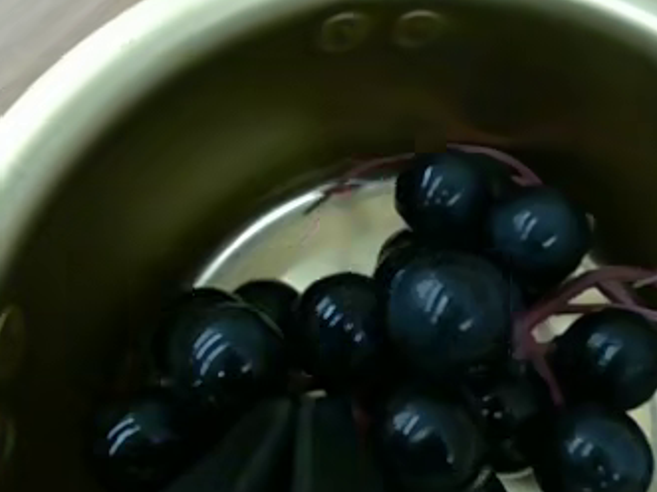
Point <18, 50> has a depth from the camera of 205 mm.
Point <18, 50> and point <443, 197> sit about 128 mm from each other.
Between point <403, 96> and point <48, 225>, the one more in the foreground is point <48, 225>.
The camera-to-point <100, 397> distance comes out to 156 mm.
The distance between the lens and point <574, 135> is 154 mm.
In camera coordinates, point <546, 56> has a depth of 137 mm.
